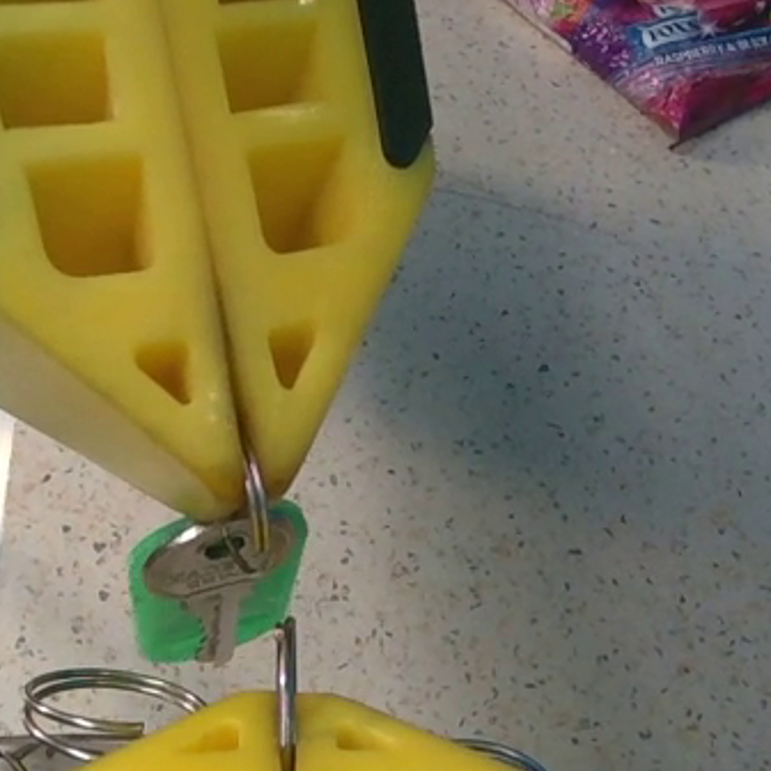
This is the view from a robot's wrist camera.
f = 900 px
[request] For the candy bag at x=684, y=14 to come late in a sideways sweep across the picture, which side should the sweep start on, left or right?
[reply] left
[request] With the camera held level facing north, which way from centre lies the green tag at x=170, y=634, east or west?
[reply] west
